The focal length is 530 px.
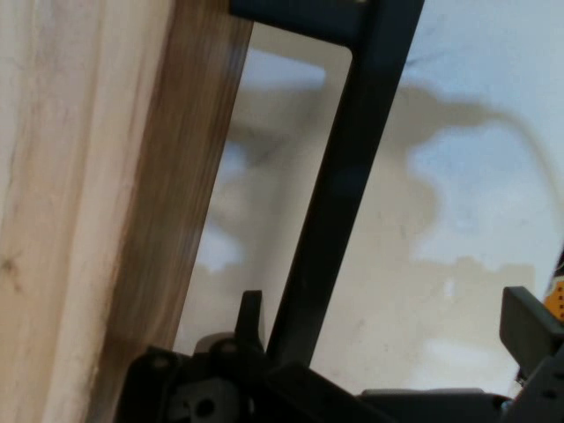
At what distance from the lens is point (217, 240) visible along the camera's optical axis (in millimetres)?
245

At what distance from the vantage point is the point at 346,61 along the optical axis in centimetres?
23.0

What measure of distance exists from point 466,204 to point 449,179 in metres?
0.014

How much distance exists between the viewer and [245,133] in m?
0.236

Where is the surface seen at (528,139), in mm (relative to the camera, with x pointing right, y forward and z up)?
(105, 230, 31)

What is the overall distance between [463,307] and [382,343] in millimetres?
40

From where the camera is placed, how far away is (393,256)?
0.242 m

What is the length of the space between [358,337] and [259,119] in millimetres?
110

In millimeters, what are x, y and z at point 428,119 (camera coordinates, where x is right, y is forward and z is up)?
(63, 232, 40)

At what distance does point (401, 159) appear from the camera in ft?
0.772

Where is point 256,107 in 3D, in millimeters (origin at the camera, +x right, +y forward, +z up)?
(-12, 233, 45)

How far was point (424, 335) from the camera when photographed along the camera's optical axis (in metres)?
0.247

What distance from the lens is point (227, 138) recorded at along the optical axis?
0.237m

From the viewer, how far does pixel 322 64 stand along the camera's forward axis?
0.752 ft

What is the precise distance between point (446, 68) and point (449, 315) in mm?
110

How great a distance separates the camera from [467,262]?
0.241 meters

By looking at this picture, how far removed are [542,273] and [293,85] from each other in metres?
0.138

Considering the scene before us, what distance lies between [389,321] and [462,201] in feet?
0.210
